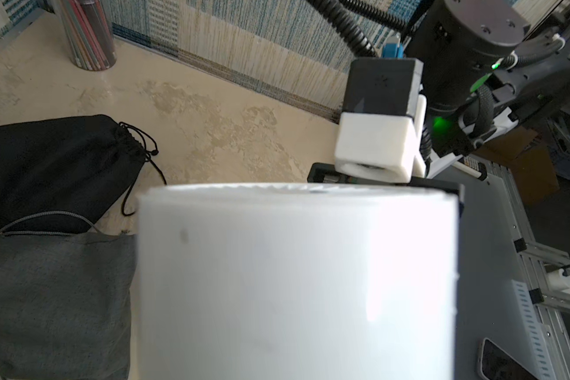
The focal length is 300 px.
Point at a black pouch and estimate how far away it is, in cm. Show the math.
Pixel: (65, 164)
Edges: (36, 121), (46, 211)
Apparent size = sqrt((46 - 36)^2 + (211 - 121)^2) = 91 px
Physical size: about 12.2 cm
Depth = focal length * physical size / apparent size = 300 * 12.2 / 91 = 40.2 cm
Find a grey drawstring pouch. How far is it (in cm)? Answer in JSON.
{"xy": [45, 316], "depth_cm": 33.3}
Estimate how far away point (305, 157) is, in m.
0.671
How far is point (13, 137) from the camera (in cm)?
39.2
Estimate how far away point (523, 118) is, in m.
0.433
